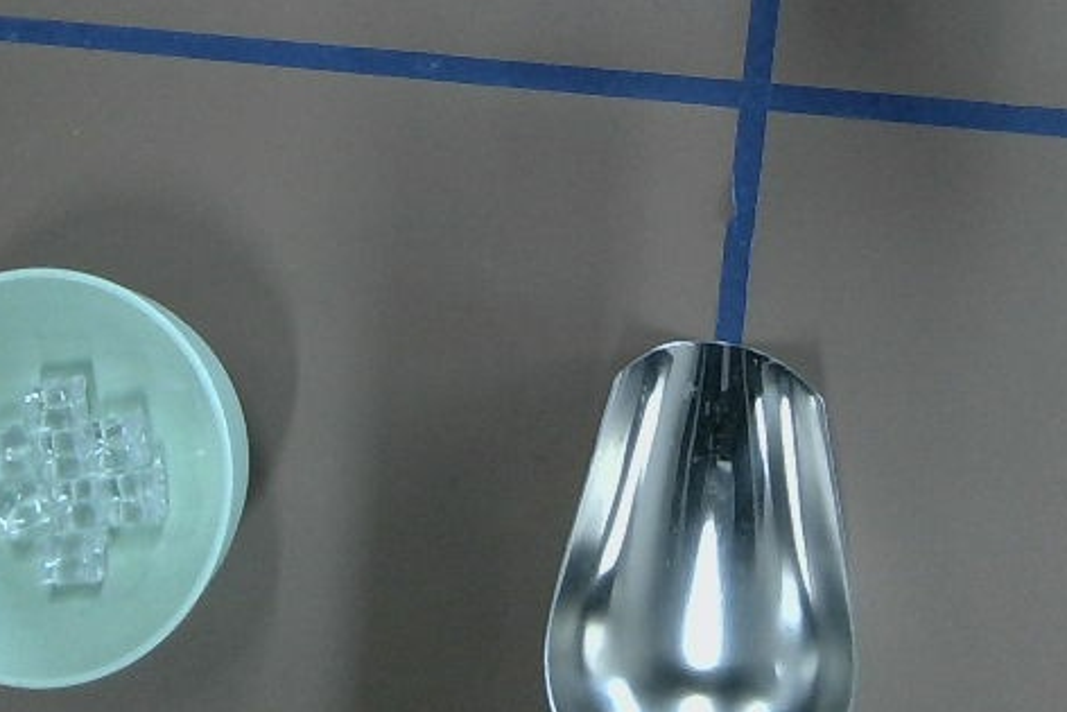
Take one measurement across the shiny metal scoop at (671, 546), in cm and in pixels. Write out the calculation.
Real size ≈ 9.1 cm
Endpoints: (568, 546), (842, 546)
Size in the image = 842 - 568 = 274 px
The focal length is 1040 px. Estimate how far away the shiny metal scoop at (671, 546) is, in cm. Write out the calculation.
Depth = focal length · real size / size in the image = 1040 · 9.1 / 274 = 34.5 cm
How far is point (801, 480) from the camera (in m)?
0.349
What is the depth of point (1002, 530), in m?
0.358
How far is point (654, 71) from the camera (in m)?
0.380
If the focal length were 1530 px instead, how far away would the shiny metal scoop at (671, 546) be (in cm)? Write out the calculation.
Depth = focal length · real size / size in the image = 1530 · 9.1 / 274 = 50.8 cm
